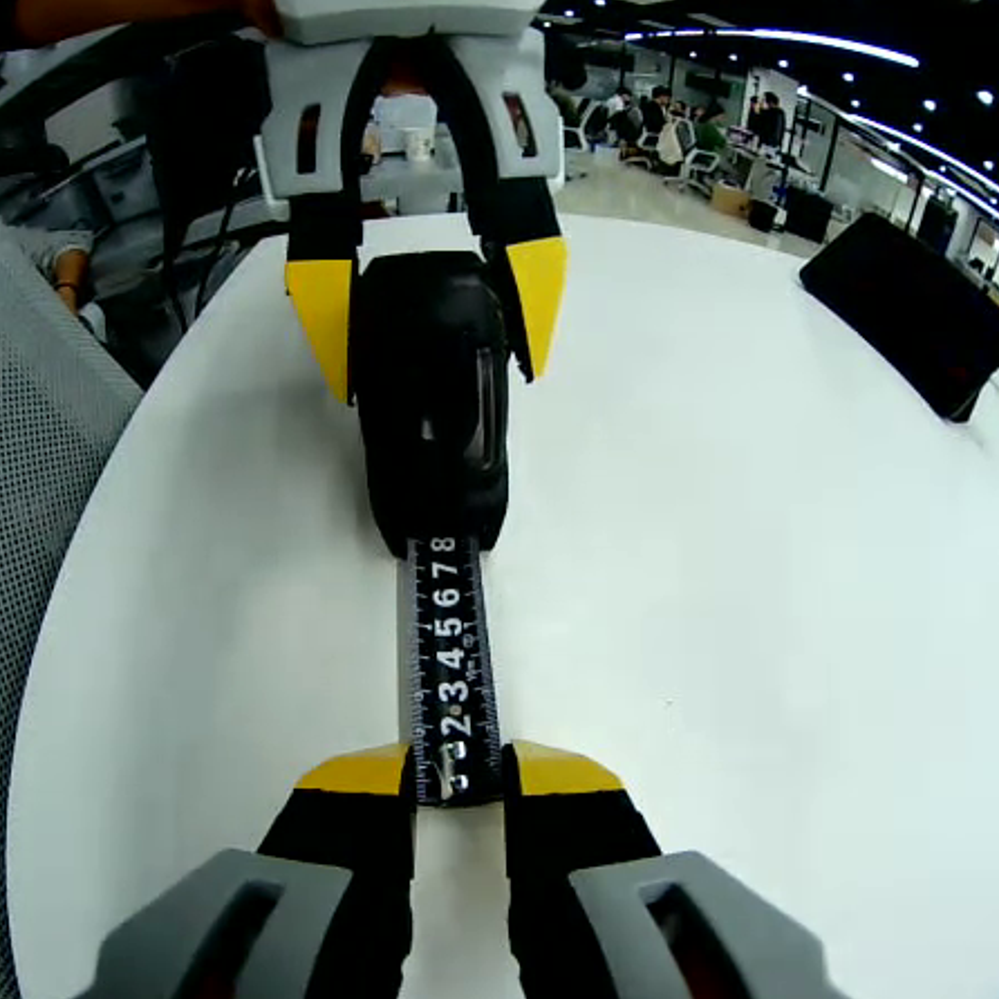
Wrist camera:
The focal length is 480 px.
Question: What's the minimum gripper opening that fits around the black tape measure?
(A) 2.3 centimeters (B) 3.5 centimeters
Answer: A

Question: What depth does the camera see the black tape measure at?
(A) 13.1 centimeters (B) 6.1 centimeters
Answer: A

